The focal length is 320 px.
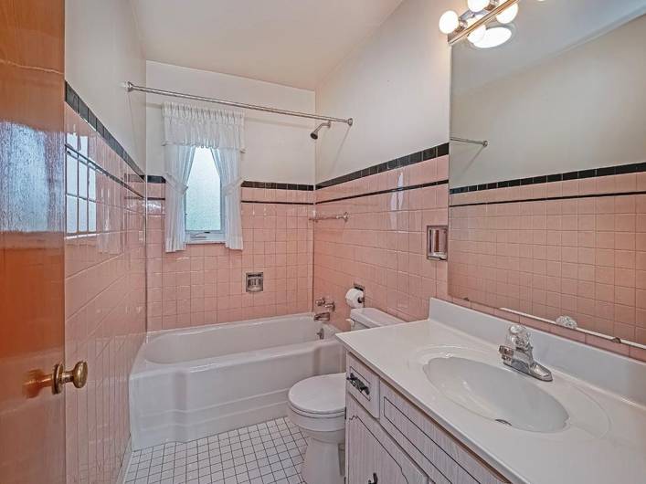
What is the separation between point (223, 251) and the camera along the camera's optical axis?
2746 mm

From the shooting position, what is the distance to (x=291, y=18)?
1.94m

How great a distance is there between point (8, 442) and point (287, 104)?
2889mm

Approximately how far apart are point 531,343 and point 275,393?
63.4 inches

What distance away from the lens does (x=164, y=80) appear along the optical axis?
2.53m

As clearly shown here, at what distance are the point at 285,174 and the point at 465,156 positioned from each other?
70.5 inches

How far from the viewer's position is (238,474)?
5.46ft

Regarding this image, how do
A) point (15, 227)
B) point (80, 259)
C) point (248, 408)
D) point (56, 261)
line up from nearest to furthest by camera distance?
1. point (15, 227)
2. point (56, 261)
3. point (80, 259)
4. point (248, 408)

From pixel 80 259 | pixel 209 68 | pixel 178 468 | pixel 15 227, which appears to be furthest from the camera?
pixel 209 68

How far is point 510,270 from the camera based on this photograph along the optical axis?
127 cm

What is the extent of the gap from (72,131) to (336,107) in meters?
1.99

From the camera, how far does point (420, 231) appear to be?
168 cm

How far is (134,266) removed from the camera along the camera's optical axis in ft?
6.86

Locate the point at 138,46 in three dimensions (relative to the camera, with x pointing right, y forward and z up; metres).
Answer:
(-1.24, 2.17, 1.32)

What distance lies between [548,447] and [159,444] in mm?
2047

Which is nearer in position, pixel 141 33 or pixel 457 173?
pixel 457 173

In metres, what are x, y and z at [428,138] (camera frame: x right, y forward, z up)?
(0.53, 1.63, 0.52)

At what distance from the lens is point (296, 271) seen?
3002mm

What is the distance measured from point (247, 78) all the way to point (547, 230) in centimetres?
255

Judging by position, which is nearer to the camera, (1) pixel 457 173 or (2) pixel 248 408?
(1) pixel 457 173

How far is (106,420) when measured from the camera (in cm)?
136

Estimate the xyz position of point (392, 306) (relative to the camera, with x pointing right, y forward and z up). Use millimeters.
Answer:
(408, 1896, -378)

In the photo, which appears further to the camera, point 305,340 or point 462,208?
point 305,340
